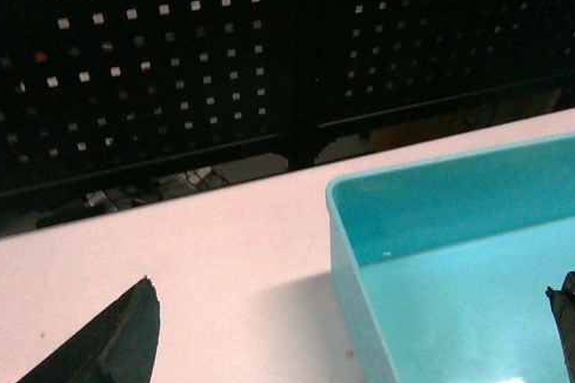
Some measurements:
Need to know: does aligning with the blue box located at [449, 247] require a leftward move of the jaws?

no

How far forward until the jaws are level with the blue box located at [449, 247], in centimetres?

Close to 22.8 centimetres.

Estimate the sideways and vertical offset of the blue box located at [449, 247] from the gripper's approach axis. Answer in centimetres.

The gripper should go 9.8 centimetres right and 16.1 centimetres down.

